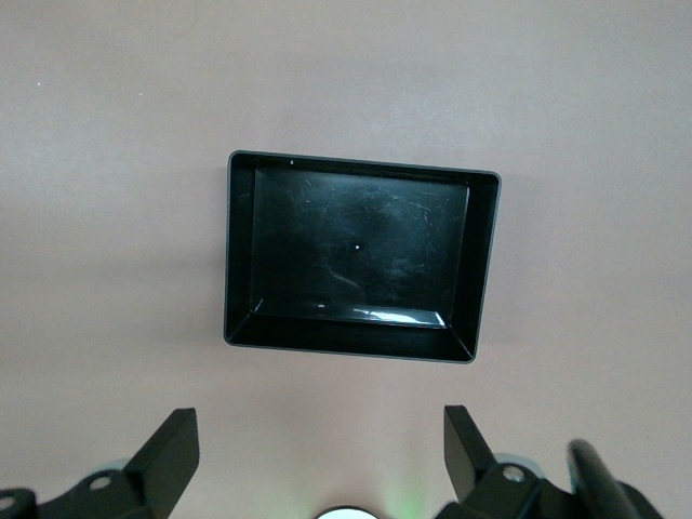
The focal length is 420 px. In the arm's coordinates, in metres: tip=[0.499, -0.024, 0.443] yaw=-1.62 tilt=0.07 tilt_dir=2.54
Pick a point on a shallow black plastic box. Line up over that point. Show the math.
Shallow black plastic box: at (359, 258)
Where the gripper would land: (349, 247)
Gap right in the image: about 0.014 m
Gap up in the image: about -0.016 m
Image right, in the arm's axes = (cos(yaw), sin(yaw)) = (cos(-1.62), sin(-1.62)) = (-0.049, -0.999)
Image up, in the arm's axes = (-sin(yaw), cos(yaw)) = (0.999, -0.049)
Move = gap right * image right + gap up * image up = 0.014 * (-0.049, -0.999) + (-0.016) * (0.999, -0.049) = (-0.017, -0.013) m
Goal = tip + move = (0.499, -0.024) + (-0.017, -0.013) = (0.482, -0.037) m
Distance to move = sqrt((-0.017)^2 + (-0.013)^2) = 0.021 m
Already lined up (within 0.02 m)? 0.021 >= 0.02, so no
